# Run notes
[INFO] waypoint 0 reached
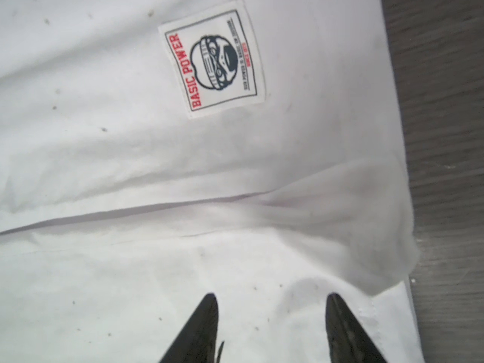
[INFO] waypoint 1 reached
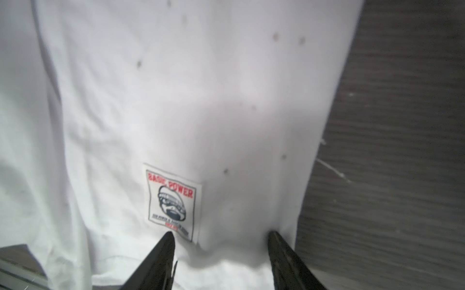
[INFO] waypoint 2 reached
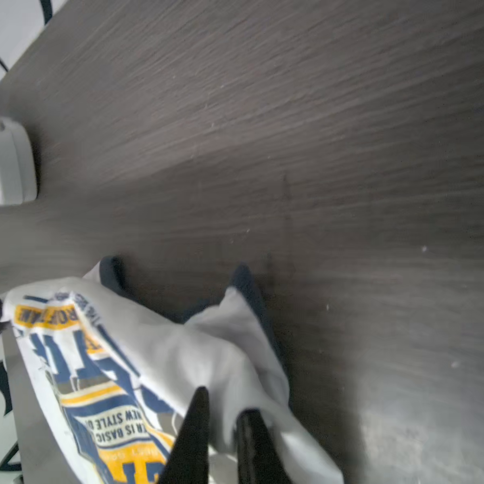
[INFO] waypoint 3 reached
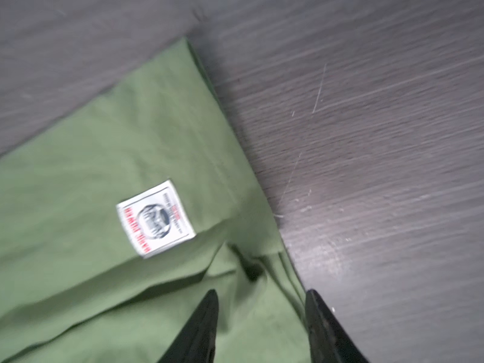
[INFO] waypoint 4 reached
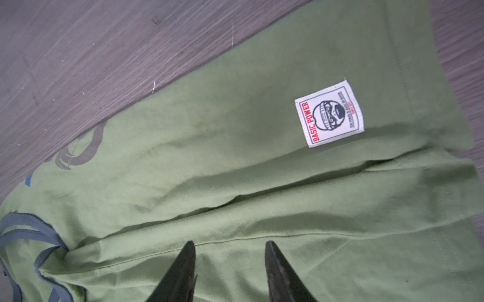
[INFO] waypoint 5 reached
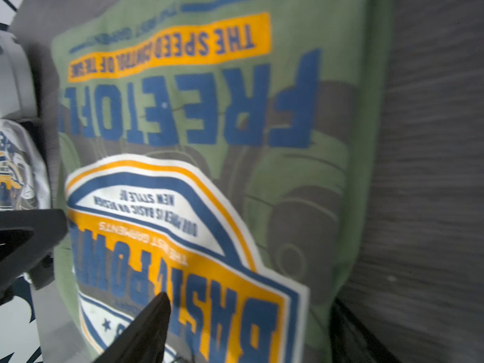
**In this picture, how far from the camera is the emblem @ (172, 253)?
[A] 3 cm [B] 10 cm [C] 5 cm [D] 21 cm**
B

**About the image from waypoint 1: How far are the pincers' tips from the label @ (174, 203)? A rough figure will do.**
3 cm

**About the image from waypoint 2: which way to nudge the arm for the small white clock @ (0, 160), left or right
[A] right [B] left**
B

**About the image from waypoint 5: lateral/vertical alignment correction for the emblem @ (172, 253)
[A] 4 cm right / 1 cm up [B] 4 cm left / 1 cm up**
B

